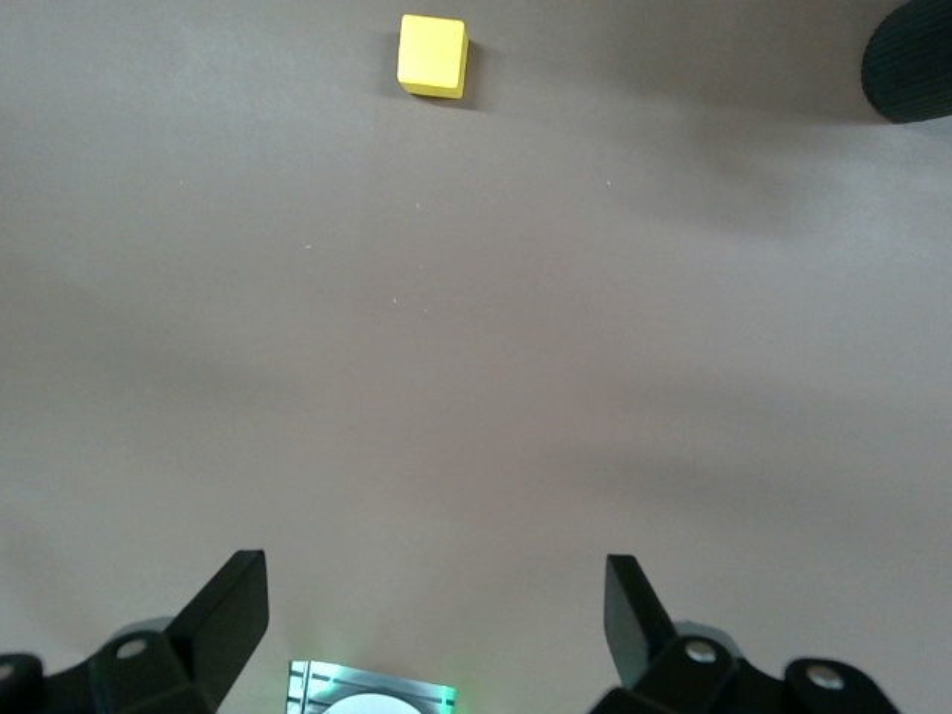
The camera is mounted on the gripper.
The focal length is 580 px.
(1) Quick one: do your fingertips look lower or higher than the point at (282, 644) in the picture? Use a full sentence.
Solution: The fingertips are higher in the picture.
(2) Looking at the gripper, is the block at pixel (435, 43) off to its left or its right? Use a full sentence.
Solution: The block at pixel (435, 43) lies to the gripper's left.
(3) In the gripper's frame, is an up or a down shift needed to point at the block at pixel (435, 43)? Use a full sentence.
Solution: In the tool frame, the vertical direction toward the block at pixel (435, 43) is up.
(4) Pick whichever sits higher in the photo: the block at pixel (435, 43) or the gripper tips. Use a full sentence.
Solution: In the photo, the block at pixel (435, 43) appears higher than the gripper tips.
